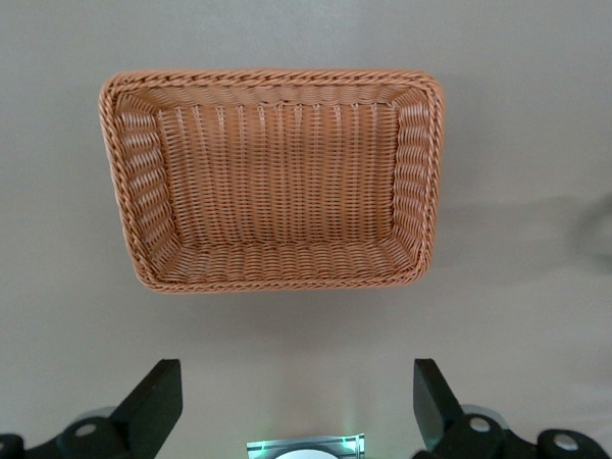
### The brown basket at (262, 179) is to the right of the end effector, true?
no

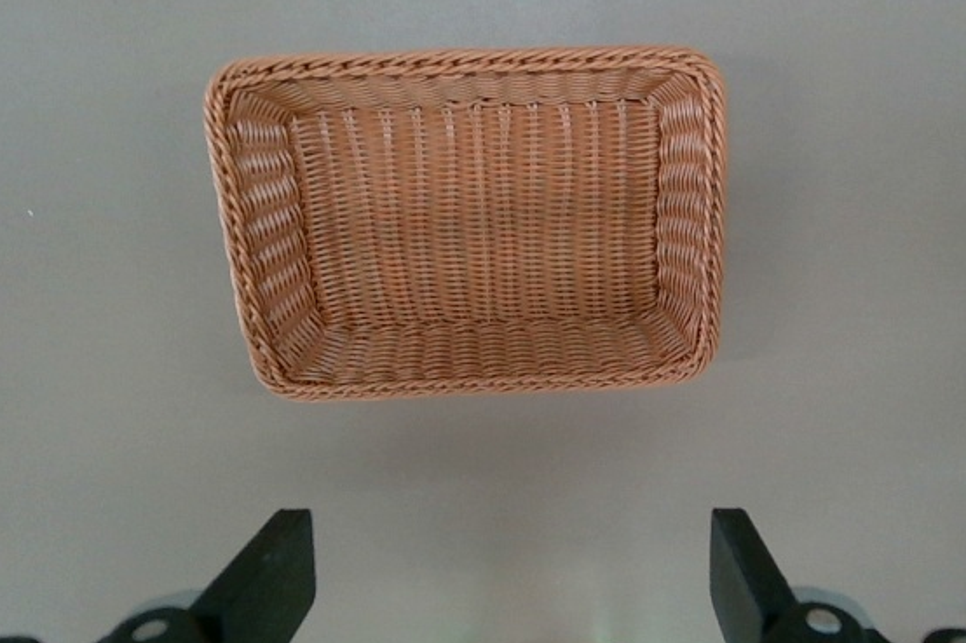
### The brown basket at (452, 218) is to the right of the end effector, true?
no

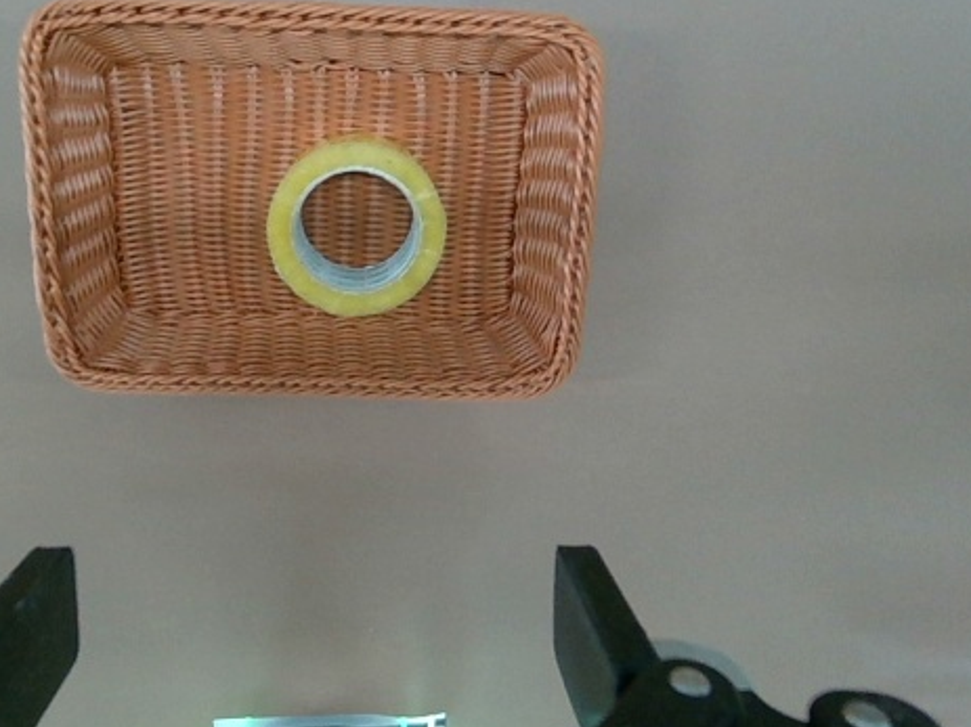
### The brown basket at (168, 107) is to the right of the end effector, true?
no

